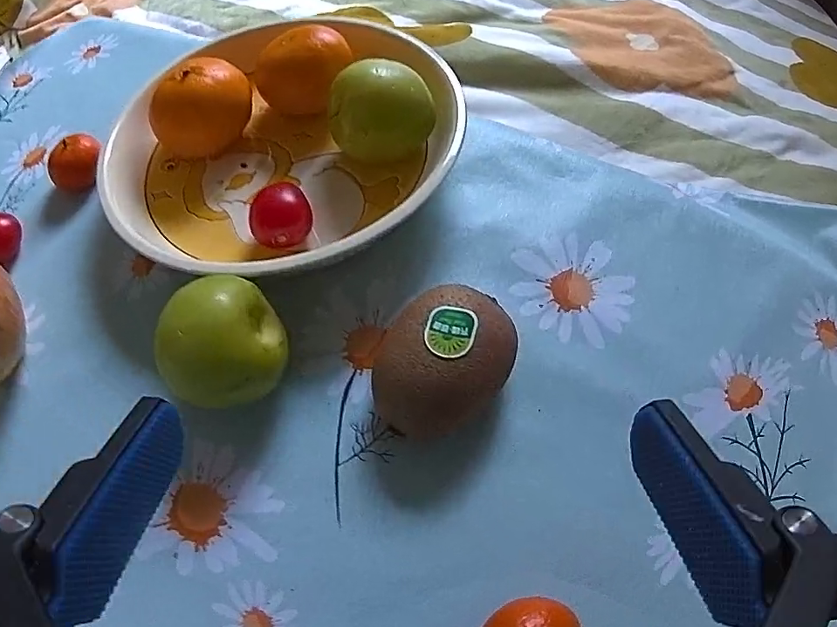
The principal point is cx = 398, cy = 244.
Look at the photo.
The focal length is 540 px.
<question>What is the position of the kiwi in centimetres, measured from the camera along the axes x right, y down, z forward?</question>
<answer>(1.6, 3.6, 19.0)</answer>
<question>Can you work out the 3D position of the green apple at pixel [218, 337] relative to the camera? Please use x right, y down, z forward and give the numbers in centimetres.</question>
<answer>(-6.6, 3.0, 18.4)</answer>
